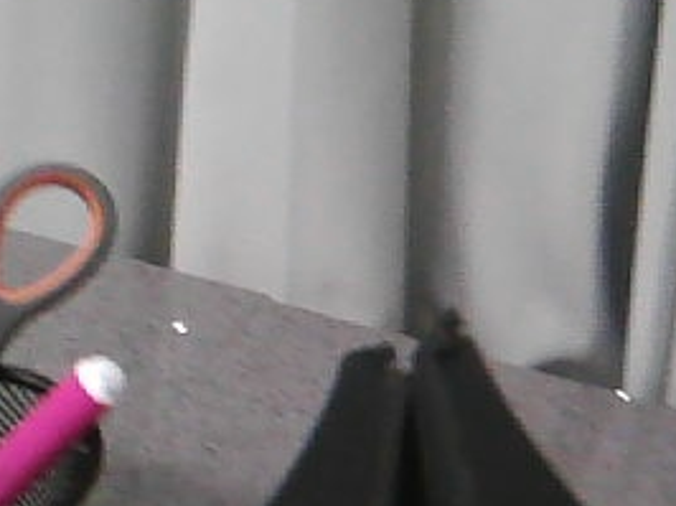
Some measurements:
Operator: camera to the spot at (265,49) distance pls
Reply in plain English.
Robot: From the lens, the spot at (265,49) is about 23.9 inches away.
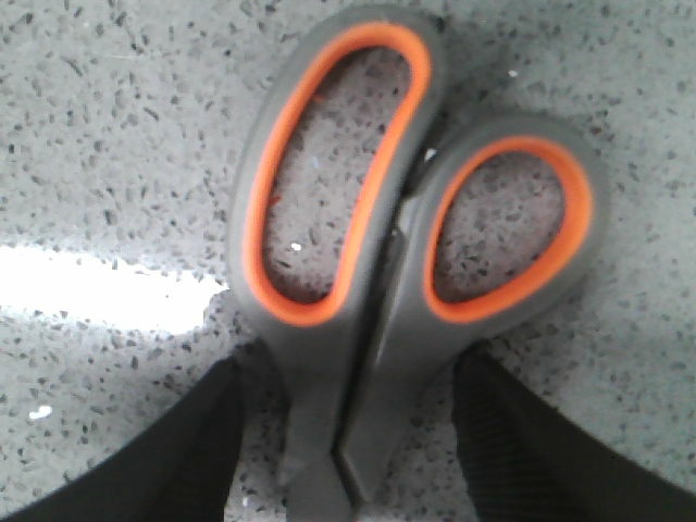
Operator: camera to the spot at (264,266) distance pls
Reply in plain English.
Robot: From the lens, the spot at (264,266) is about 4.8 inches away.
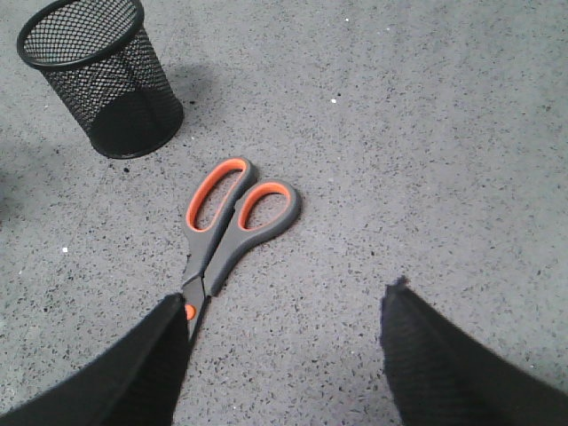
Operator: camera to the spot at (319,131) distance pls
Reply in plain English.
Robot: From the lens, the spot at (319,131) is about 13.5 inches away.
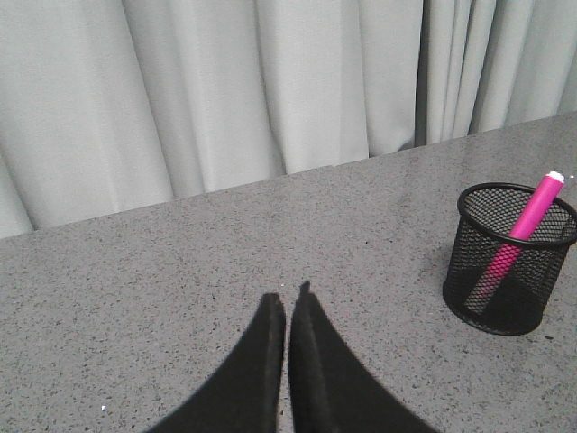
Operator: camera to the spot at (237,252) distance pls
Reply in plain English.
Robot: From the lens, the spot at (237,252) is about 18.4 inches away.
